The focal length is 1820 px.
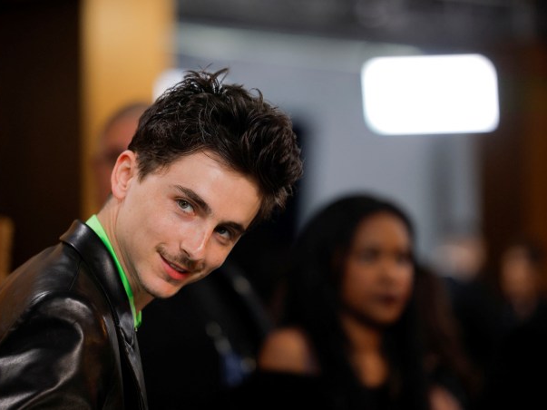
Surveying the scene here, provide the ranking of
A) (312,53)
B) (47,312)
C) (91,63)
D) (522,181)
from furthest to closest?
(312,53)
(522,181)
(91,63)
(47,312)

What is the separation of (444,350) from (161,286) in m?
3.60

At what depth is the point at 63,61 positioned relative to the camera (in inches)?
221

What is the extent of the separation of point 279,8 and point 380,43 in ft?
5.76

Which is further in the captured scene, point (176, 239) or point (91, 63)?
point (91, 63)

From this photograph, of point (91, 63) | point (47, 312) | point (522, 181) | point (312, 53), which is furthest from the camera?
point (312, 53)

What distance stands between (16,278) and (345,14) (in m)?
13.2

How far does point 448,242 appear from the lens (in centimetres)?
1757

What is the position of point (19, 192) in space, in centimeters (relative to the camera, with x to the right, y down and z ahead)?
(-78, -4, 556)

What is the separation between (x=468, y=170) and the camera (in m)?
20.8

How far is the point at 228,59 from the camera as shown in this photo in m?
18.0

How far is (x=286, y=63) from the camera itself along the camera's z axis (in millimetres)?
19173

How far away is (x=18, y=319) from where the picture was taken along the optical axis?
8.10 ft

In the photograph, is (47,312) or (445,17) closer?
(47,312)

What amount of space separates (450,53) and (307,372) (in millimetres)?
11020

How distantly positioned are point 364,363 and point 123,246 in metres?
2.92

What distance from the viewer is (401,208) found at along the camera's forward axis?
246 inches

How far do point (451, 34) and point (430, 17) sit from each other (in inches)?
11.8

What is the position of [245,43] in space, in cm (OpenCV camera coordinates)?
(-27, -157, 1781)

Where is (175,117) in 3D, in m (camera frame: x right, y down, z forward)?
(-0.15, -0.13, 2.80)

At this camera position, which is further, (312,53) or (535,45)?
(312,53)

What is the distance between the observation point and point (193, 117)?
2782 millimetres

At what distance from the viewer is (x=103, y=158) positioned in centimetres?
508
